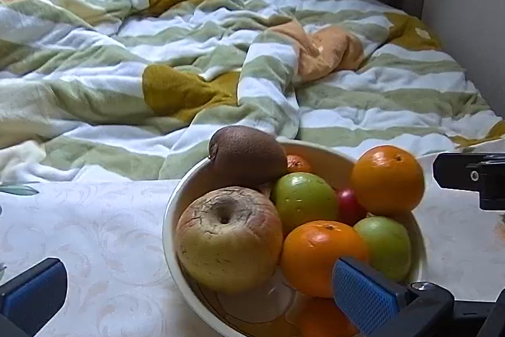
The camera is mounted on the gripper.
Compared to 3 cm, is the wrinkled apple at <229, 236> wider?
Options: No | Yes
Yes
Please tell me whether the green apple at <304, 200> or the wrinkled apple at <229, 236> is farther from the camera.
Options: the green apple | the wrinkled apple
the green apple
